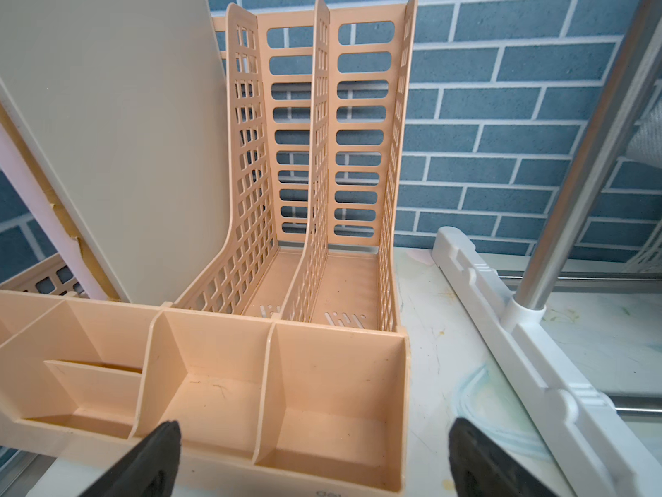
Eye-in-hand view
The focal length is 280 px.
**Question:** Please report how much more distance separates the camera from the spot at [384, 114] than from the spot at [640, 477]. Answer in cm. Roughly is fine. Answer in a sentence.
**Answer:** The distance from the camera to the spot at [384, 114] minus the distance to the spot at [640, 477] comes out to 22 cm.

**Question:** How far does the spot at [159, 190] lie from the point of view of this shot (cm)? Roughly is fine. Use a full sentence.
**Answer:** As far as I can tell, the spot at [159, 190] is 23 cm from the camera.

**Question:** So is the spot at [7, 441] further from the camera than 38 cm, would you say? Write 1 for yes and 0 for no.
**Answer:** 0

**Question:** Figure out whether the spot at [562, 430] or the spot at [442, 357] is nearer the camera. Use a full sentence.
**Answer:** Of the spot at [562, 430] and the spot at [442, 357], the one nearer the lens is the spot at [562, 430].

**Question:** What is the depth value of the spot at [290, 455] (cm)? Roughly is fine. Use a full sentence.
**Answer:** As far as I can tell, the spot at [290, 455] is 18 cm from the camera.

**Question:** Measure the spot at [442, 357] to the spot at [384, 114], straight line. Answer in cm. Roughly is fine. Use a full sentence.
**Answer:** Taking depth into account, the spot at [442, 357] and the spot at [384, 114] are 29 cm apart.

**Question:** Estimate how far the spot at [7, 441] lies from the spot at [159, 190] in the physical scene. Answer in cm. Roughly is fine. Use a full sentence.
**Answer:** The real-world distance between the spot at [159, 190] and the spot at [7, 441] is approximately 20 cm.

